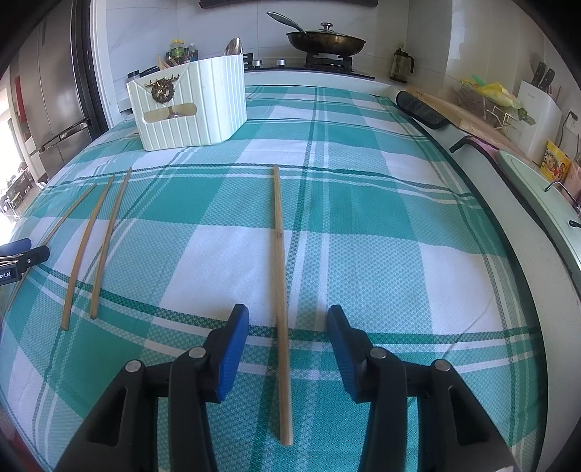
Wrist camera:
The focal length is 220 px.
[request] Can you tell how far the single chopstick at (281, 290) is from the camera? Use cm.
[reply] Approx. 13.5 centimetres
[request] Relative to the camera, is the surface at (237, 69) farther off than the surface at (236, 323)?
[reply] Yes
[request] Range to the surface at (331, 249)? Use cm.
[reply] Approx. 15.5 centimetres
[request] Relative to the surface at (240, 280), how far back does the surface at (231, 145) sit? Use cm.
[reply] Approx. 12.7 centimetres
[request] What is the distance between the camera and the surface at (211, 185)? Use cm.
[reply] Approx. 20.6 centimetres
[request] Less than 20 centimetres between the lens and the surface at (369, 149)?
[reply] No
